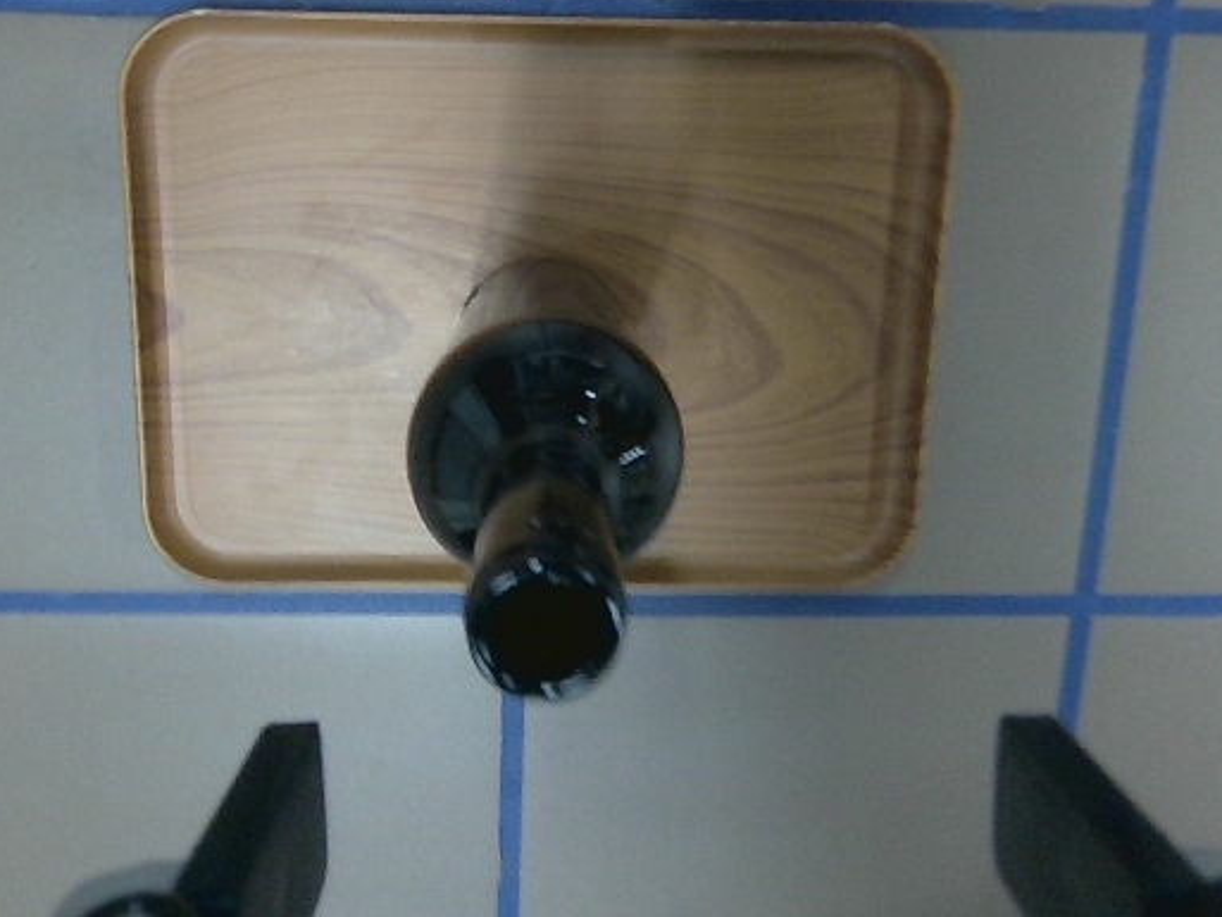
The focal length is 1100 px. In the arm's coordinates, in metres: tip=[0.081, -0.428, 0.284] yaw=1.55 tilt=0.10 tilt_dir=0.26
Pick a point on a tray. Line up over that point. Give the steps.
Tray: pixel (334, 172)
Where the gripper would land: (627, 614)
Offset right in the image ≈ -0.093 m
Offset up in the image ≈ 0.072 m
Image right, in the arm's axes = (cos(yaw), sin(yaw)) = (cos(1.55), sin(1.55)) = (0.021, 1.000)
Image up, in the arm's axes = (-sin(yaw), cos(yaw)) = (-1.000, 0.021)
Move = offset right · image right + offset up · image up = -0.093 · (0.021, 1.000) + 0.072 · (-1.000, 0.021) = (-0.074, -0.091) m
New position = tip + move = (0.081, -0.428) + (-0.074, -0.091) = (0.007, -0.519) m
Length of the move = √((-0.074)² + (-0.091)²) = 0.117 m
Lined up before moving (within 0.02 m)? 0.117 ≥ 0.02, so no
